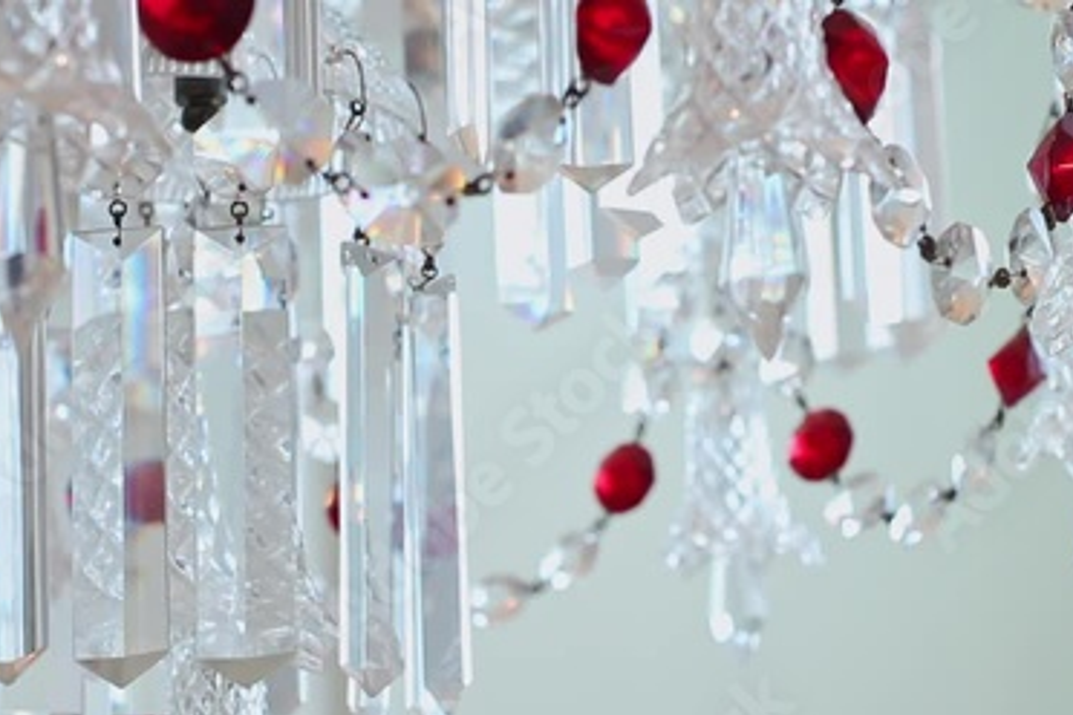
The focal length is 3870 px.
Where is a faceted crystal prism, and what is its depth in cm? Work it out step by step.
Pixel: (116, 454)
Edge pixels: (122, 234), (122, 684)
Size in pixels = 684 - 234 = 450 px
True size ~ 8.9 cm
Depth = focal length * true size / size in pixels = 3870 * 8.9 / 450 = 76.5 cm
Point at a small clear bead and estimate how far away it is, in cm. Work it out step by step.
Pixel: (901, 200)
Edge pixels: (898, 246), (901, 148)
Size in pixels = sqrt((901 - 898)**2 + (246 - 148)**2) = 98 px
True size ~ 2.1 cm
Depth = focal length * true size / size in pixels = 3870 * 2.1 / 98 = 82.9 cm
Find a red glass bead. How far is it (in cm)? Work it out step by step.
Pixel: (1065, 168)
Edge pixels: (1062, 220), (1068, 113)
Size in pixels = sqrt((1068 - 1062)**2 + (220 - 113)**2) = 107 px
True size ~ 2.3 cm
Depth = focal length * true size / size in pixels = 3870 * 2.3 / 107 = 83.2 cm
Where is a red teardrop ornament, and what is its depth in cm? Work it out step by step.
Pixel: (858, 61)
Edge pixels: (840, 10), (869, 119)
Size in pixels = sqrt((869 - 840)**2 + (119 - 10)**2) = 113 px
True size ~ 2.4 cm
Depth = focal length * true size / size in pixels = 3870 * 2.4 / 113 = 82.2 cm
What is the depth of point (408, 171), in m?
0.786
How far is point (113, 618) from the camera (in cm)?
75.7
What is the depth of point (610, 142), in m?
0.782
